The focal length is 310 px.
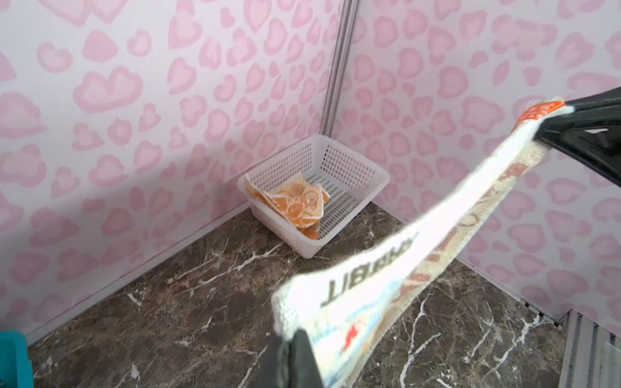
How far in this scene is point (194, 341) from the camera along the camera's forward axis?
22.87 inches

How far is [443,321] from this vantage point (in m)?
0.704

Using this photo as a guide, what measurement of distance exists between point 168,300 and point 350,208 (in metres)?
0.501

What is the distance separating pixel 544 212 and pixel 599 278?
0.161 m

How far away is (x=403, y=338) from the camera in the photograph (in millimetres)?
659

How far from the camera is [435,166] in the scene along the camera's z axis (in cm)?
85.2

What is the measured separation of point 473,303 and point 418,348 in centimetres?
18.8

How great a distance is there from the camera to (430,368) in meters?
0.628

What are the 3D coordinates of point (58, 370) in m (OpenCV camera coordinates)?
(-0.417, 0.272, 0.507)

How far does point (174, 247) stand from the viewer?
0.713 metres

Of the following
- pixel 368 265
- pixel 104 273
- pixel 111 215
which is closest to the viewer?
pixel 368 265

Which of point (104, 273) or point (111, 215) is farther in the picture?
point (104, 273)

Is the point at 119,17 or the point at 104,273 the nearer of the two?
the point at 119,17

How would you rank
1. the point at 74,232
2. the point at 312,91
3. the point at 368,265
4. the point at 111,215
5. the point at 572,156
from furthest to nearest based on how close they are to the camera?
1. the point at 312,91
2. the point at 111,215
3. the point at 74,232
4. the point at 572,156
5. the point at 368,265

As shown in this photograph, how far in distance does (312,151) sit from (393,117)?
25.0 cm

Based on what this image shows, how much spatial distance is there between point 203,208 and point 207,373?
33.7 centimetres

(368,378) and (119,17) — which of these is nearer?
(119,17)

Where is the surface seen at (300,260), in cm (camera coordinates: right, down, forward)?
(-2.7, 14.3, 74.7)

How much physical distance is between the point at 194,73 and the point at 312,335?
1.851 ft

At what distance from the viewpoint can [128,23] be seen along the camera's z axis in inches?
16.87

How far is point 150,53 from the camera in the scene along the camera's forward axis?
0.474 m

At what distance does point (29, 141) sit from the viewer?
0.405 m

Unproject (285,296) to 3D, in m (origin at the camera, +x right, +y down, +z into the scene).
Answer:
(-0.008, 0.027, 0.090)
